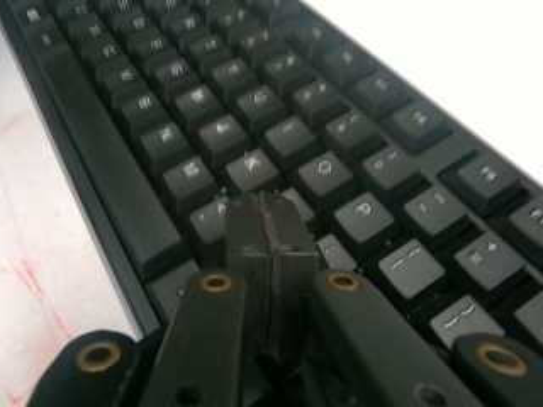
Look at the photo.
1. Tell me which of the keyboard seen at column 214, row 99 and the space bar seen at column 148, row 233 sits nearer to the lens.
Closer: the space bar
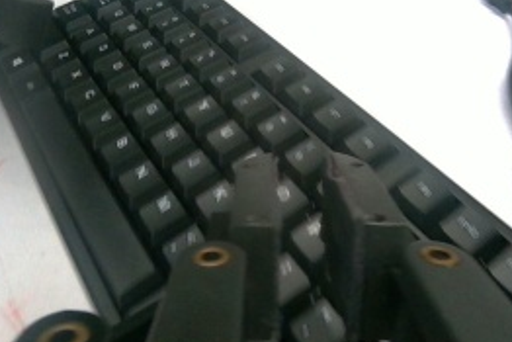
2. Tell me which of the space bar seen at column 126, row 266 and the keyboard seen at column 165, row 92 sits nearer to the lens.
Closer: the space bar
